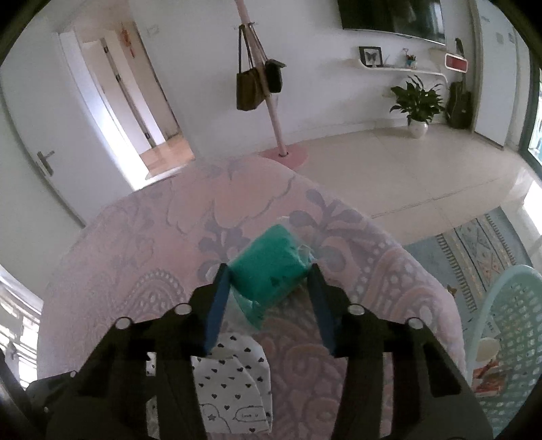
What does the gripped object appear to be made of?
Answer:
Thin plastic or foil-like wrapping
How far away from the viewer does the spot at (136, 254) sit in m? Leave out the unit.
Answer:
0.192
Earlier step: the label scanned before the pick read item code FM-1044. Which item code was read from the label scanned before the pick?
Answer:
The item code read from the label was FM-1044.
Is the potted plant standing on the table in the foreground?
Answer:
No, it is not.
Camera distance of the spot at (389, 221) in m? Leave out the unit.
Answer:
0.939
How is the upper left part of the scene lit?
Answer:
It is brightly lit, with a strong glare on the surface there.
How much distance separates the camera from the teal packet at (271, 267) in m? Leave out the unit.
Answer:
0.113
